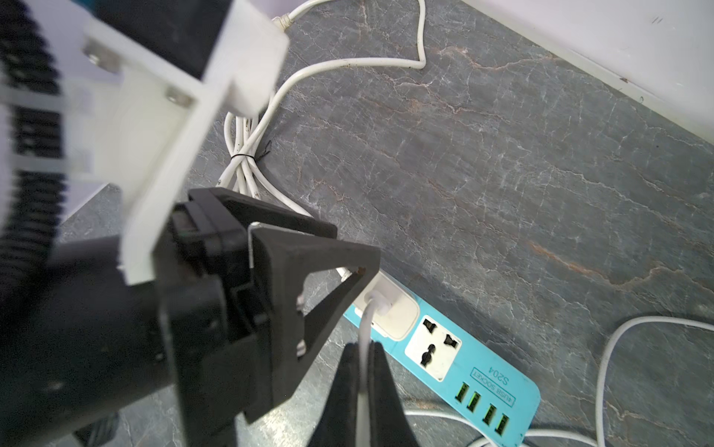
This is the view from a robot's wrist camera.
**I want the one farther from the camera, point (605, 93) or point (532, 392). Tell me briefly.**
Point (605, 93) lies farther out.

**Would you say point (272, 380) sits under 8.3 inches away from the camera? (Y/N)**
Y

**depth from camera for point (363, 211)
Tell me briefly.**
It's roughly 10.2 inches from the lens.

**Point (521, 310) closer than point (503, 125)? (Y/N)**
Y

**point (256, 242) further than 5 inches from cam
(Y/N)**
N

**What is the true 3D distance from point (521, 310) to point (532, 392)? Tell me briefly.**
approx 2.6 inches

